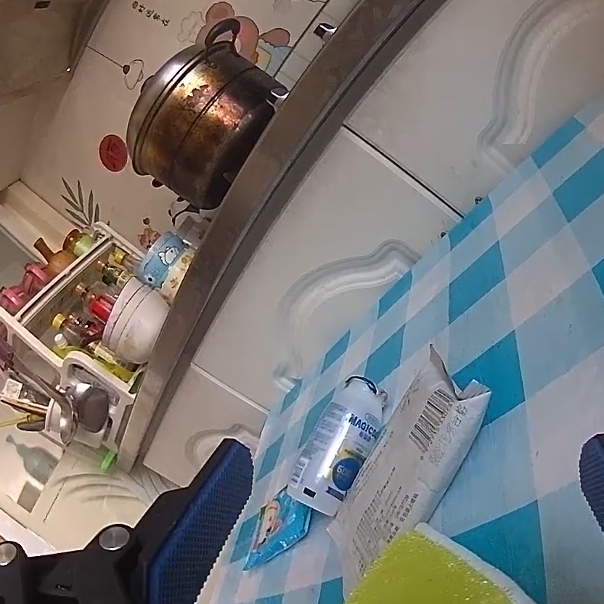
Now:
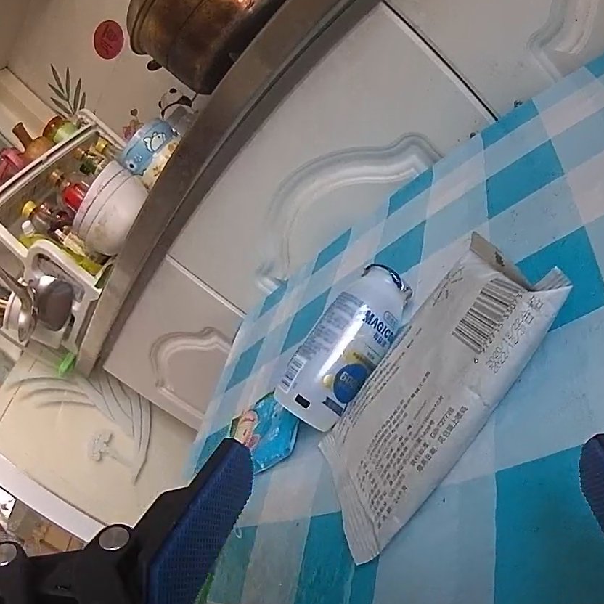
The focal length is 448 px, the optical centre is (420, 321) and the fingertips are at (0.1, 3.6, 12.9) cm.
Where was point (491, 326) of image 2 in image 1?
[432, 430]
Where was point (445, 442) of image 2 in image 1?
[404, 521]
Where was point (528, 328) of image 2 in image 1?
[457, 430]
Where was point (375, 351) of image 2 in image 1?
[363, 446]
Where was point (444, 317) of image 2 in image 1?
[406, 421]
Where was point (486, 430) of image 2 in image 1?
[438, 509]
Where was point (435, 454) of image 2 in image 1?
[399, 530]
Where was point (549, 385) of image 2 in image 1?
[479, 473]
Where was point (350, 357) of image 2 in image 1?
[343, 453]
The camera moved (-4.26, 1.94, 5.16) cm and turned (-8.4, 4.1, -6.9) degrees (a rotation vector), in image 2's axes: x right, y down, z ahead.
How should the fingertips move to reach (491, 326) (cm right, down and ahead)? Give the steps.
Match in image 1: (432, 430)
Lens distortion: small
With the camera's turn undone = (432, 430) rotated by (8.4, -4.1, 6.9) degrees = (391, 361)
Disparity in x = 391 - 491 = -100 px
Pixels from centre = 391 - 420 = -29 px
Depth = (focal length × move right - pixels from centre × move ahead) / disparity = (448 × (-4.26) - (-29) × 5.16) / (-100) = (-1908.48 - (-149.64)) / (-100) = -1758.84 / (-100) = 17.6 cm
Right of the camera = (x - centre x) × depth / focal length = (491 - 420) × 17.6 / 448 = 2.8 cm
Down from the camera = (y - centre y) × depth / focal length = (326 - 321) × 17.6 / 448 = 0.2 cm
Offset = (right, down, depth) - fingertips = (2.8, 0.2, 17.6) - (0.1, 3.6, 12.9) = (2.7, -3.4, 4.7) cm
Between the fingers? no
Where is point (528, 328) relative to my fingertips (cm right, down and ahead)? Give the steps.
Match in image 1: (457, 430)
Lens distortion: small
With the camera's turn undone = (457, 430) rotated by (8.4, -4.1, 6.9) degrees = (415, 364)
Disparity in x = 415 - 528 = -113 px
Pixels from centre = 415 - 420 = -5 px
Depth = (focal length × move right - pixels from centre × move ahead) / disparity = (448 × (-4.26) - (-5) × 5.16) / (-113) = (-1908.48 - (-25.8)) / (-113) = -1882.68 / (-113) = 16.7 cm
Right of the camera = (x - centre x) × depth / focal length = (528 - 420) × 16.7 / 448 = 4.0 cm
Down from the camera = (y - centre y) × depth / focal length = (328 - 321) × 16.7 / 448 = 0.3 cm
Offset = (right, down, depth) - fingertips = (4.0, 0.3, 16.7) - (0.1, 3.6, 12.9) = (3.9, -3.3, 3.8) cm
Between the fingers? no
